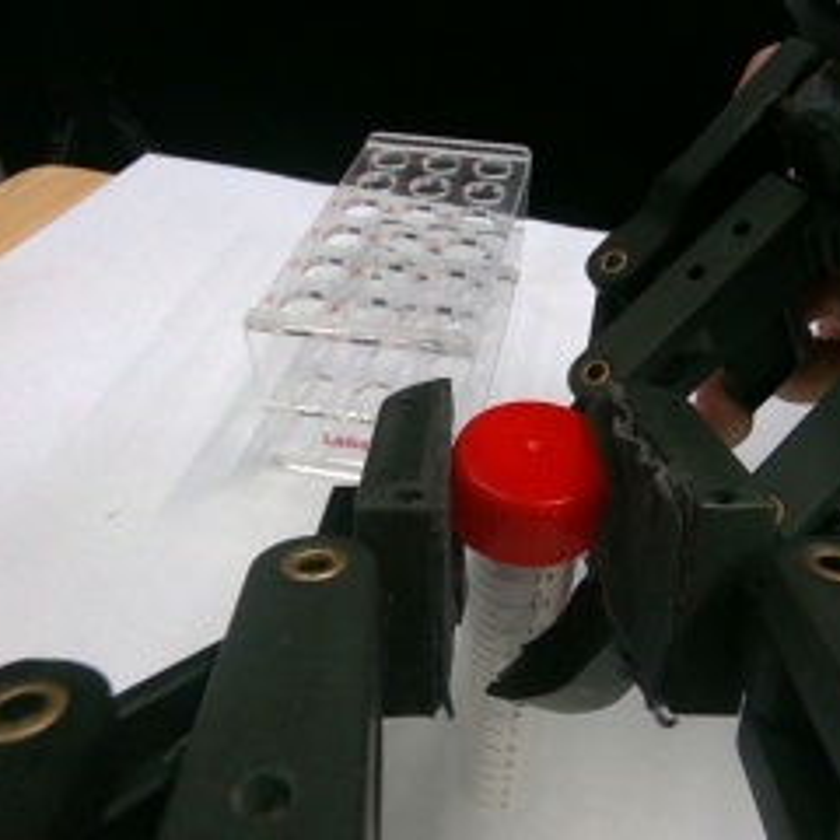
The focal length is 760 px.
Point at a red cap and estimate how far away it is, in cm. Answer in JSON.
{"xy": [526, 463], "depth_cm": 9.2}
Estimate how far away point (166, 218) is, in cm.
44.7
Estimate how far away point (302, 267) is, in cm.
28.5
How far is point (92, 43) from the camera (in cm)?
123.6
